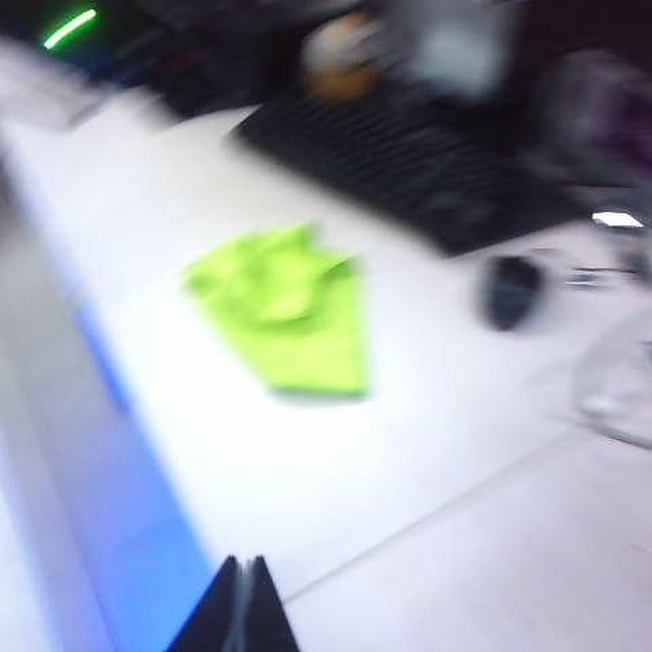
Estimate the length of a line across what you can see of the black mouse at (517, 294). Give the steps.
Physical size: about 5.0 cm
Opposite edges: (486, 286), (537, 300)
Size in the image = sqrt((537 - 486)^2 + (300 - 286)^2) = 53 px
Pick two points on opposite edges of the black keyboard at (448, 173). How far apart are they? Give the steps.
Physical size: about 39.1 cm
Opposite edges: (293, 88), (545, 227)
Size in the image = sqrt((545 - 293)^2 + (227 - 88)^2) = 288 px
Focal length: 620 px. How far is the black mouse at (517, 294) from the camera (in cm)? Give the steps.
Distance from the camera = focal length * physical size / size in the image = 620 * 5.0 / 53 = 58.5 cm
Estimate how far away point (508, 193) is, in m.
0.70
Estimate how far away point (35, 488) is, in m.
1.33
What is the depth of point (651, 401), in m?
0.57
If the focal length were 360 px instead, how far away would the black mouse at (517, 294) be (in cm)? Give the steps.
Distance from the camera = focal length * physical size / size in the image = 360 * 5.0 / 53 = 34.0 cm
